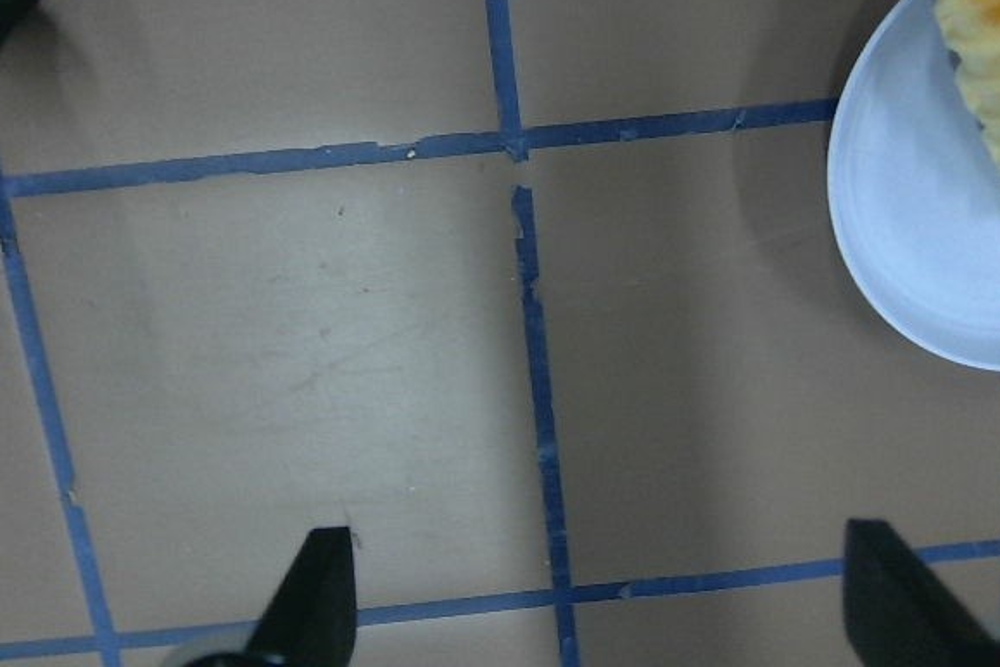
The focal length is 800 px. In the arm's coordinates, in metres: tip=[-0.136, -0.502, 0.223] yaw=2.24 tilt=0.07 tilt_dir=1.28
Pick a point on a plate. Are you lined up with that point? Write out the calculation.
Plate: pixel (971, 282)
Spot straight below the gripper: (539, 294)
Error right in the picture: about 0.211 m
Error up in the picture: about 0.000 m
Picture right, in the arm's axes = (cos(yaw), sin(yaw)) = (cos(2.24), sin(2.24)) = (-0.620, 0.784)
Picture up, in the arm's axes = (-sin(yaw), cos(yaw)) = (-0.784, -0.620)
Move = error right * picture right + error up * picture up = 0.211 * (-0.620, 0.784) + 0.000 * (-0.784, -0.620) = (-0.131, 0.165) m
New position = tip + move = (-0.136, -0.502) + (-0.131, 0.165) = (-0.267, -0.337) m
Distance to move = sqrt((-0.131)^2 + 0.165^2) = 0.211 m
Lined up (within 0.02 m)? 0.211 >= 0.02, so no
